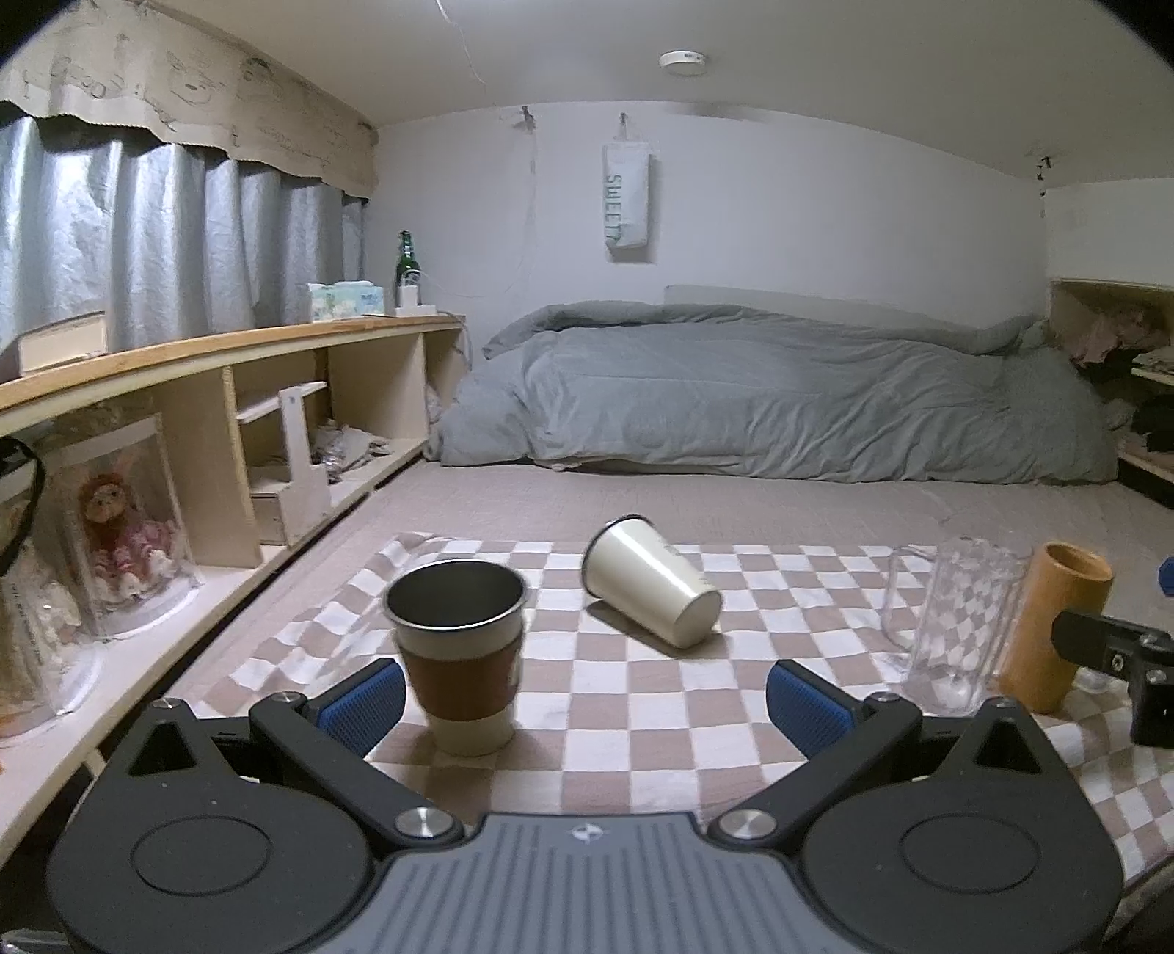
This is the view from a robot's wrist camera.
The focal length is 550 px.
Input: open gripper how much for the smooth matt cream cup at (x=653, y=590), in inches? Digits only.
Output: 2.7
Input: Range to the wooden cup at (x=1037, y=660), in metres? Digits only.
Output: 0.299
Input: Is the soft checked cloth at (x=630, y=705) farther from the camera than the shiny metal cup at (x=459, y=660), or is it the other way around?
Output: soft checked cloth
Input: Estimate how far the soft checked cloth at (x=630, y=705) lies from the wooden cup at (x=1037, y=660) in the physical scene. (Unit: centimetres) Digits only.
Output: 31.8
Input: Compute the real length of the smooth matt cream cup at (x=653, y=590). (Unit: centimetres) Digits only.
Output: 12.4
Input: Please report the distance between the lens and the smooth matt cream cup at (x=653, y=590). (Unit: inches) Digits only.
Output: 16.6
